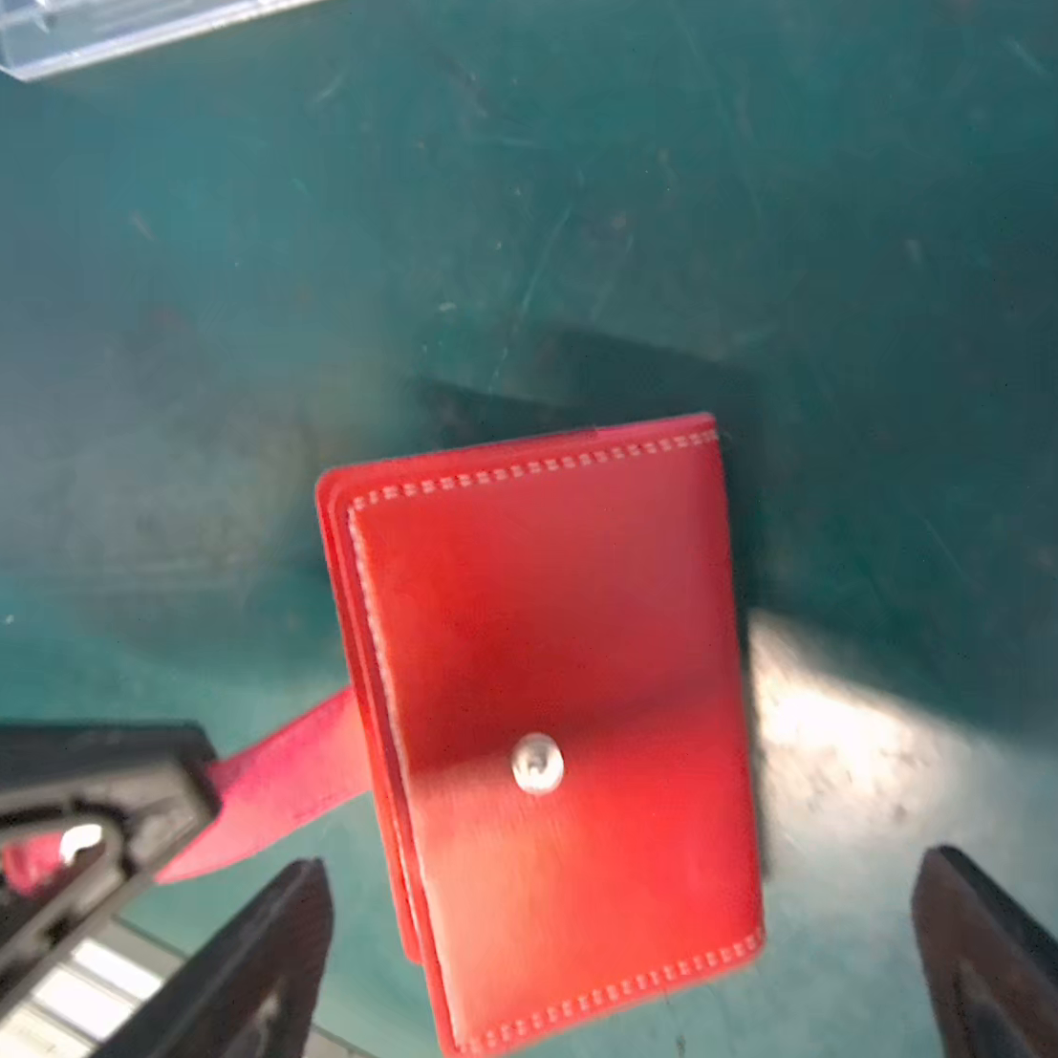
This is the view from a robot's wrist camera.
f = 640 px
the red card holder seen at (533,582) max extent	10.3 centimetres
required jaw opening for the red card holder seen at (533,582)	6.9 centimetres
